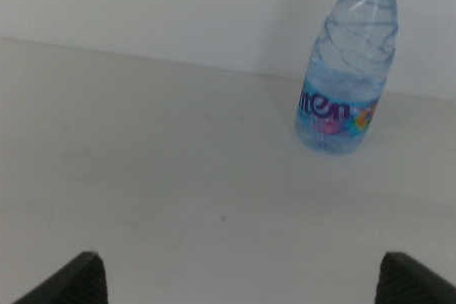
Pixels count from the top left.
The gripper's vertical error to the bottle at (x=352, y=53), expressed in its own frame, is 26mm up.
In the gripper's forward direction, the gap from the tips to the bottle at (x=352, y=53) measures 263mm.
